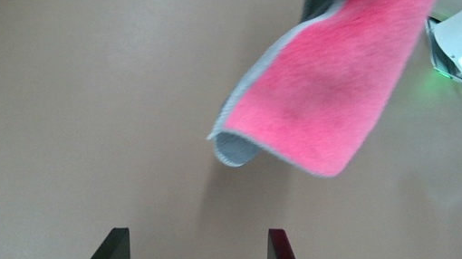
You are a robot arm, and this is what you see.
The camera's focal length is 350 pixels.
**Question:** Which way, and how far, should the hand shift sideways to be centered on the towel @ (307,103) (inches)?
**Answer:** Approximately 2.3 in right.

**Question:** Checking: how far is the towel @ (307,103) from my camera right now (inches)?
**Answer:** That's 7.7 in.

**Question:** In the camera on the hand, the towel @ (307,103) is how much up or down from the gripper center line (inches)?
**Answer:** A correction of 2.5 in up.

